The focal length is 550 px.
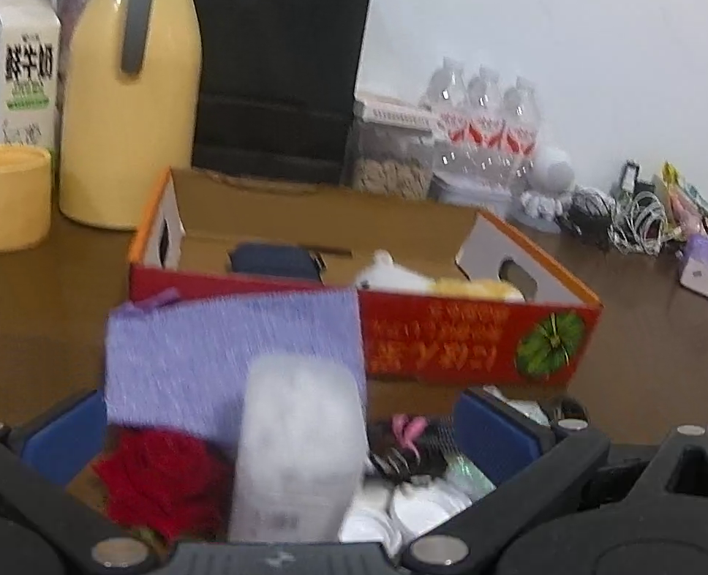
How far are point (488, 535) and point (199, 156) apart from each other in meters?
0.627

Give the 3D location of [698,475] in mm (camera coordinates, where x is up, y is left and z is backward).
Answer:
(-35, -64, -82)

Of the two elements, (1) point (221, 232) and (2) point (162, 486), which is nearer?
(2) point (162, 486)

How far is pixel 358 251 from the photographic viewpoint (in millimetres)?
556

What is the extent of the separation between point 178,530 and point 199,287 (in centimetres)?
13.8

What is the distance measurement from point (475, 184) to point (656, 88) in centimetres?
48.1

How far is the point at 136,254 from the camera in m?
0.295

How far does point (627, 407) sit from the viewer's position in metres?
0.390

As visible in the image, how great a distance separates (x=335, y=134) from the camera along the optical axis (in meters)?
0.650

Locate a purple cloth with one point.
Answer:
(212,348)

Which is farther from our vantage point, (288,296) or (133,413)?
(288,296)

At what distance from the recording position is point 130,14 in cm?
38.7

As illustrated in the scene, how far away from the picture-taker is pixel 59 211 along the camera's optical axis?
0.509 m

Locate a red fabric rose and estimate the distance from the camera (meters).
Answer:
[164,476], 0.206 meters

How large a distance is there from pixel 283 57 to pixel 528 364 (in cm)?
44.8

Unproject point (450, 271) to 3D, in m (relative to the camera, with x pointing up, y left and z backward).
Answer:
(0.016, -0.103, -0.573)

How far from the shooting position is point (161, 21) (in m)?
0.436

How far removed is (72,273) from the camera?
403mm

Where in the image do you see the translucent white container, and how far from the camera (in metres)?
(296, 451), 0.172 metres

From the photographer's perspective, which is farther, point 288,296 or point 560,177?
point 560,177
